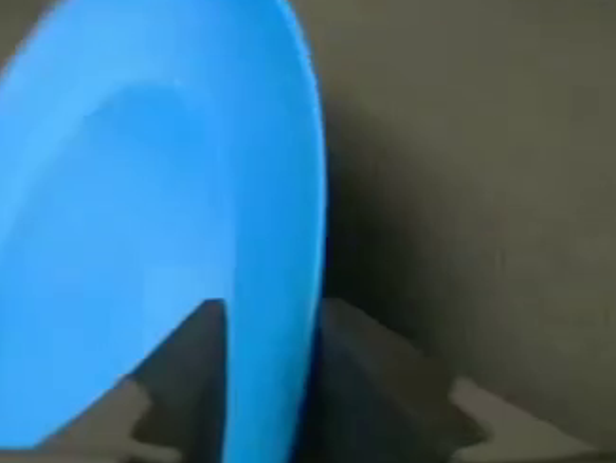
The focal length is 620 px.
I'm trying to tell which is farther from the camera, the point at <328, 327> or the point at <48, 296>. the point at <48, 296>
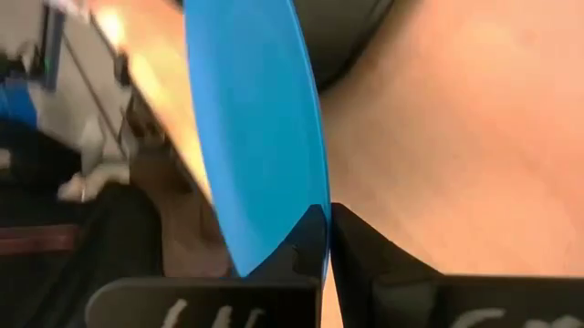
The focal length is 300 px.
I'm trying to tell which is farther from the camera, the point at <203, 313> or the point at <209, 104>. the point at <209, 104>
